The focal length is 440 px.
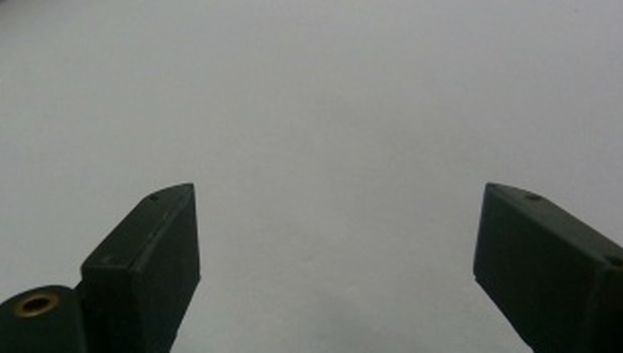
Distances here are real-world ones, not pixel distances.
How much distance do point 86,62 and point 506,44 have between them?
0.791 feet

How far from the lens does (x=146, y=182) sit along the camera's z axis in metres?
0.205

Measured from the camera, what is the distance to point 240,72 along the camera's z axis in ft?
0.793

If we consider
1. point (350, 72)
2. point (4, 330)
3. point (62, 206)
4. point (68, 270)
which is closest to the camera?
point (4, 330)

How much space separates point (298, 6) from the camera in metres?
0.269

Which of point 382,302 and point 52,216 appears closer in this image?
point 382,302

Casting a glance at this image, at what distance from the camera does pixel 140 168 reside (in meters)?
0.211

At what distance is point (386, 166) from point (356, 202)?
23mm

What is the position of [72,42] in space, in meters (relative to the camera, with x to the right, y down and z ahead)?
(-0.153, -0.086, 0.274)

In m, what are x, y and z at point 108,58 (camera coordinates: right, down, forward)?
(-0.123, -0.071, 0.261)

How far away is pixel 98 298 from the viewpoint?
66mm

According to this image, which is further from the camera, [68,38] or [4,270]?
[68,38]

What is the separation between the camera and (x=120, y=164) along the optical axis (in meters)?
0.213

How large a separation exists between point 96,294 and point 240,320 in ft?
0.342

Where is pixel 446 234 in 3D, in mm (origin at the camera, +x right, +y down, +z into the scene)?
(54, 23, 176)

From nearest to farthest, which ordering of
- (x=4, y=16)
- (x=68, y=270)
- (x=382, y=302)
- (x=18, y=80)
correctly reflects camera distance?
(x=382, y=302) → (x=68, y=270) → (x=18, y=80) → (x=4, y=16)

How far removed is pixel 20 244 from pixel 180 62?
127mm

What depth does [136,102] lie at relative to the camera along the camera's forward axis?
237 mm

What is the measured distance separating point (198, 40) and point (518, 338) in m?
0.225

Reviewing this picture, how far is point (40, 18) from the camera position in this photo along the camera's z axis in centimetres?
29.4

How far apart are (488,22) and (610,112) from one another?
80 mm

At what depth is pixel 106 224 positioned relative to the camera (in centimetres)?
19.4

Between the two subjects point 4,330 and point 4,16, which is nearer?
point 4,330
